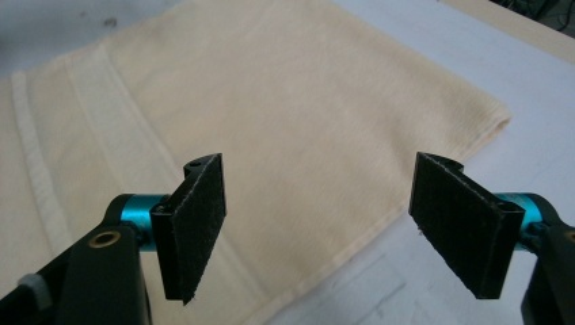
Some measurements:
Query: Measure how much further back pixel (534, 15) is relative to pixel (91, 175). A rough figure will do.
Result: approx. 1026 millimetres
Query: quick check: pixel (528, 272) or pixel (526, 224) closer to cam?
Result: pixel (526, 224)
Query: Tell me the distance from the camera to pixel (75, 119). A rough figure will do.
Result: approx. 273 millimetres
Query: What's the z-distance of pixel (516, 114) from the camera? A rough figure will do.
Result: approx. 241 millimetres
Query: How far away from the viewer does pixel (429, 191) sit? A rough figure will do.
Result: approx. 95 millimetres
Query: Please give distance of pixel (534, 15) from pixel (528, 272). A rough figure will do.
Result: approx. 1588 millimetres
